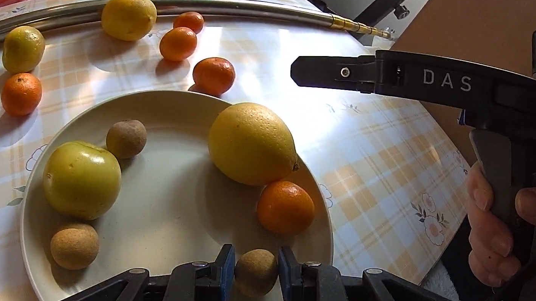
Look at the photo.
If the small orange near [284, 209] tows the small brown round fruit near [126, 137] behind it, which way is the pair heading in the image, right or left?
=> right
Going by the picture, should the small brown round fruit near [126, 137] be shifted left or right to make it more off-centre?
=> left
